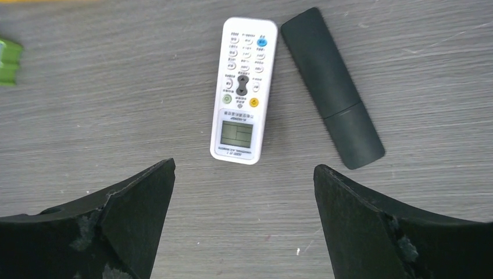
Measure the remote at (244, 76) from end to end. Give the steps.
True span ≈ 13.1 cm
Edges: (235, 162), (251, 18)
Span in the image = √((251 - 235)² + (162 - 18)²) = 145 px
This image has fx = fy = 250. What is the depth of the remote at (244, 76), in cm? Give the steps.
Distance = focal length · true span / span in the image = 250 · 13.1 / 145 = 22.6 cm
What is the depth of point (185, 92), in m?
0.26
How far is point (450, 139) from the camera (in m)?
0.23
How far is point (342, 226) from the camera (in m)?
0.10
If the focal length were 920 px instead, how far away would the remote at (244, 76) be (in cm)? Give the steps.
Distance = focal length · true span / span in the image = 920 · 13.1 / 145 = 83.1 cm
